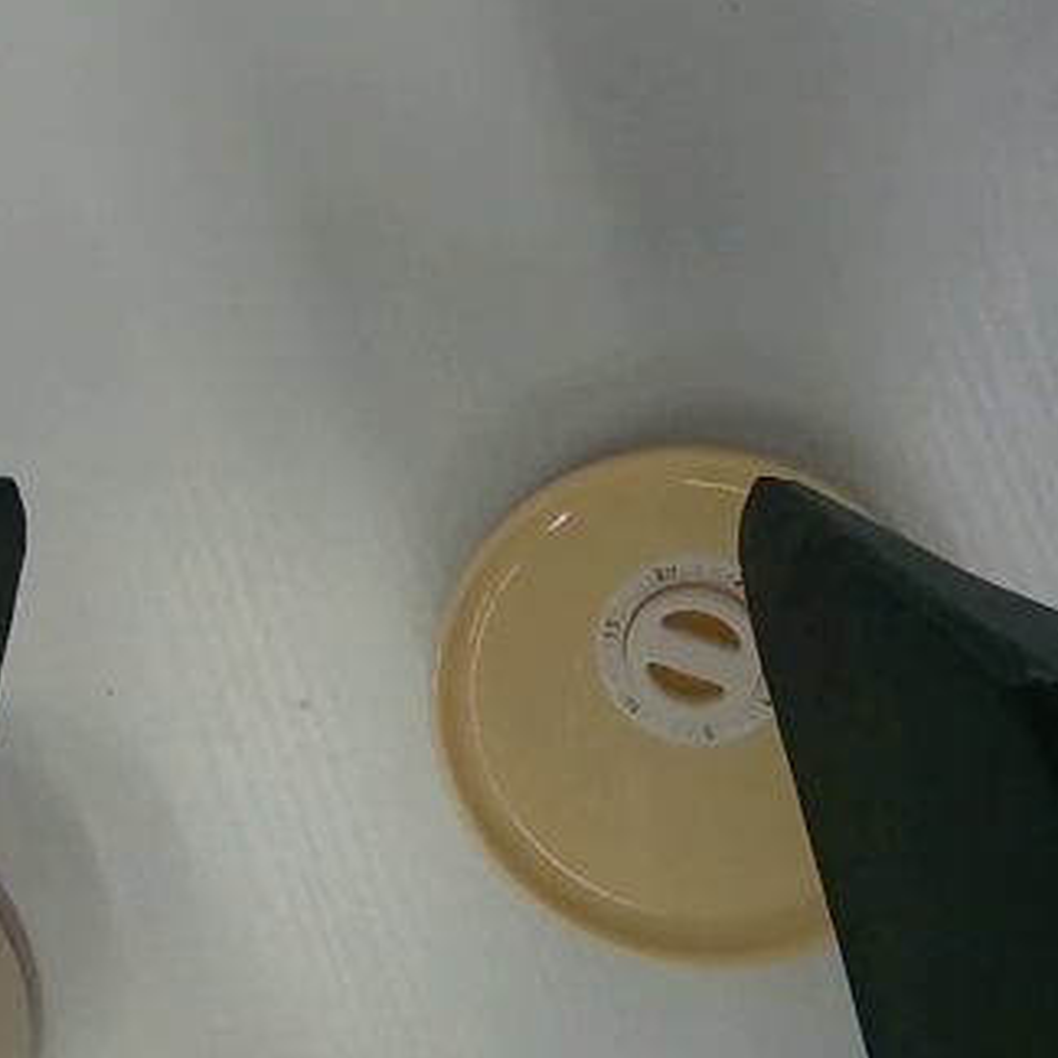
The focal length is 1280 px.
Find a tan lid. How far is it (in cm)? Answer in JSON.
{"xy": [609, 736], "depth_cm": 28.4}
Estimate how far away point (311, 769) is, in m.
0.31
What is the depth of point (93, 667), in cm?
32.0
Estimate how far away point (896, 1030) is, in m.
0.11
